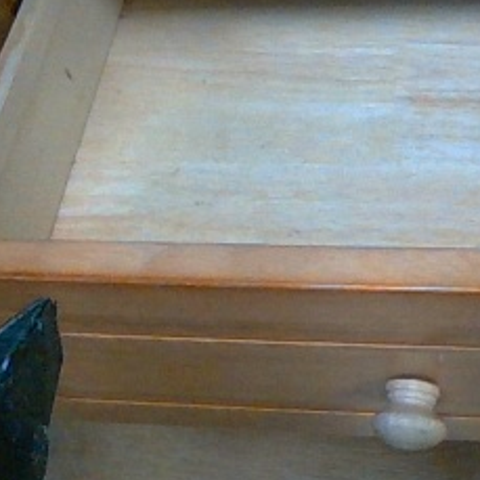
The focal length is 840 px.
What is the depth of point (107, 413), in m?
0.348
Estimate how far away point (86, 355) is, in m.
0.292
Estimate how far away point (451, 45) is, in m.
0.419
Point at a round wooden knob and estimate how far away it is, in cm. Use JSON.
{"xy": [409, 426], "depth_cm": 26.9}
